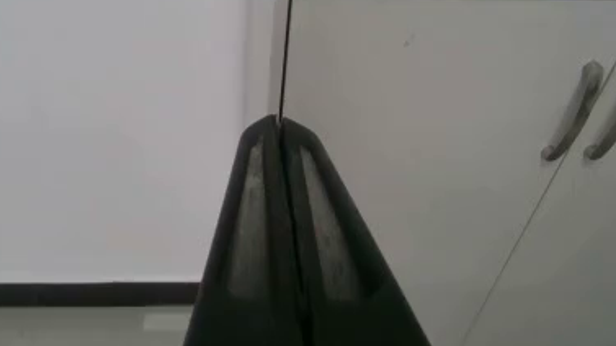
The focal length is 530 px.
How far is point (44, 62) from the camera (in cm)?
60.7
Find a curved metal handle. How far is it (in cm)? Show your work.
Location: (587, 92)
Opposite edges: (552, 160), (599, 64)
Span in the image = √((599 - 552)² + (160 - 64)²) = 107 px
Actual span ≈ 7.5 cm
Depth = focal length × actual span / span in the image = 530 × 7.5 / 107 = 37.1 cm
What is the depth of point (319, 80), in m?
0.333
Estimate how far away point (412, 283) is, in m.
0.488
